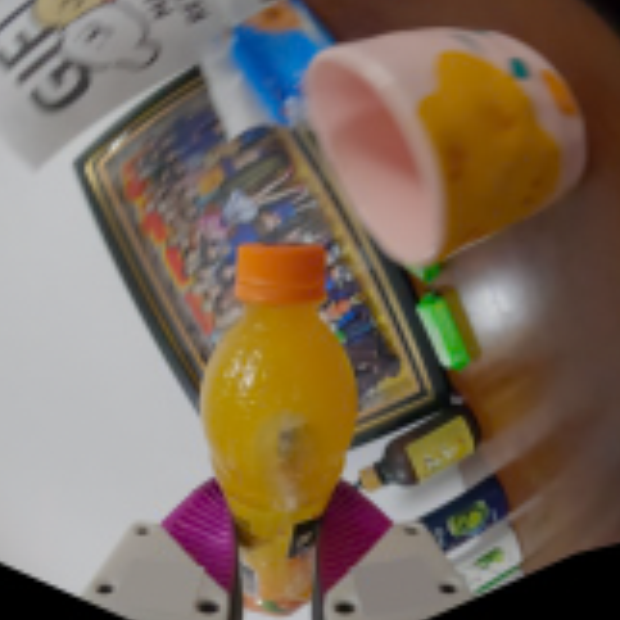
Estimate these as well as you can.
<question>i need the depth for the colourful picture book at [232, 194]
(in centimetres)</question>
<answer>About 42.6 cm</answer>
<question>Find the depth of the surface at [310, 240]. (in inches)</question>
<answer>About 17.0 in</answer>
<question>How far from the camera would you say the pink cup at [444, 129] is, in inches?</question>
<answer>About 2.9 in</answer>
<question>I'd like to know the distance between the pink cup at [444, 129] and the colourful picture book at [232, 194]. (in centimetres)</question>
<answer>About 39.2 cm</answer>
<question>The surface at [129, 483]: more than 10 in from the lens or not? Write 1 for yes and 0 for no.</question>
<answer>1</answer>
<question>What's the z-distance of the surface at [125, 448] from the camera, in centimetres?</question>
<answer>About 52.7 cm</answer>
